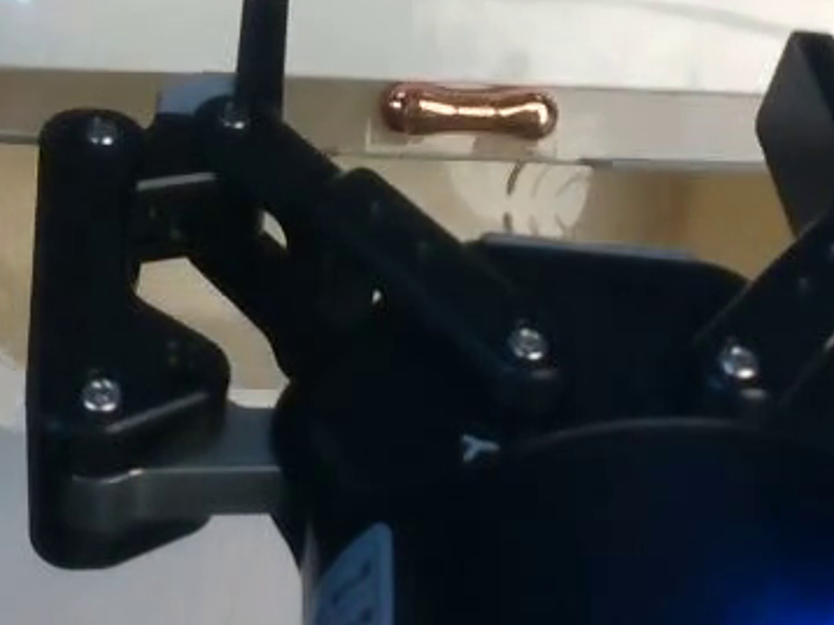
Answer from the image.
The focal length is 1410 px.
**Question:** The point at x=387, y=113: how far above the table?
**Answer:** 263 mm.

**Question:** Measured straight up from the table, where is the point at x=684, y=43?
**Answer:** 261 mm.

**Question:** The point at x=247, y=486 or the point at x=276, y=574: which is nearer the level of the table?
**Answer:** The point at x=276, y=574.

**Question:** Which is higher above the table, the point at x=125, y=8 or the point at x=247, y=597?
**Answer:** The point at x=125, y=8.

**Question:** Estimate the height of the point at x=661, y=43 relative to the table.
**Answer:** 262 mm.

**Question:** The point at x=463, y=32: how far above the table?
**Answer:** 266 mm.

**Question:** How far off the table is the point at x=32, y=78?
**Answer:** 266 mm.

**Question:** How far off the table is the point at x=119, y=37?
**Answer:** 267 mm.

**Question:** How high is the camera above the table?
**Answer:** 610 mm.

